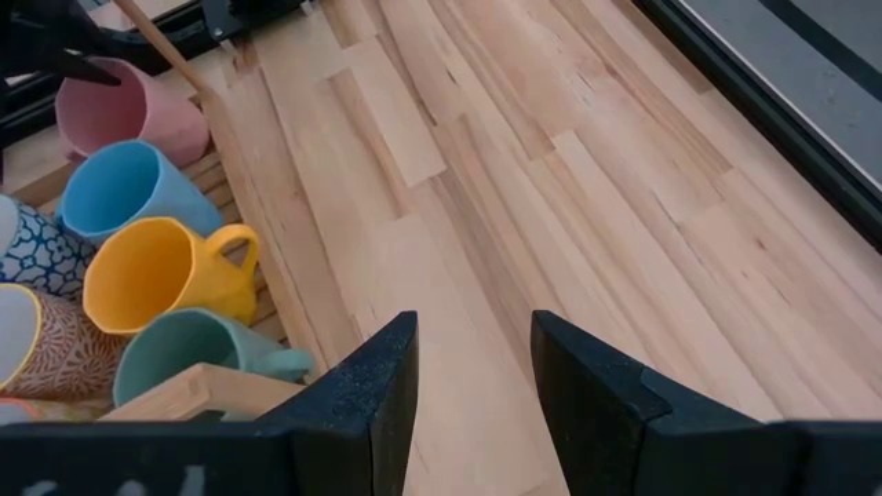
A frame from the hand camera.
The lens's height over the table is 356mm.
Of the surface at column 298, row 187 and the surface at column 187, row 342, the surface at column 298, row 187 is lower.
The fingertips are 248mm off the table.
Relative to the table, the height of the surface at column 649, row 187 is 0mm.
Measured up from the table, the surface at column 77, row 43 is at 135mm.
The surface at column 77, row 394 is 56mm above the table.
